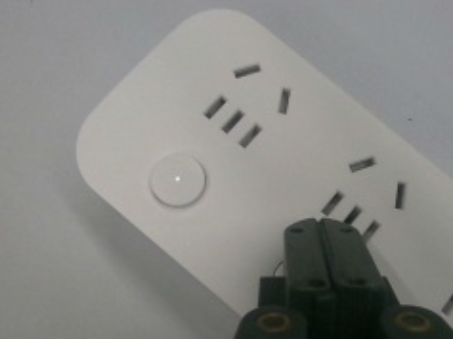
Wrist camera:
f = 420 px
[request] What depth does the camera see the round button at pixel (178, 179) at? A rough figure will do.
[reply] Around 11 centimetres.
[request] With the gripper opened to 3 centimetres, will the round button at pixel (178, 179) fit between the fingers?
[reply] Yes.
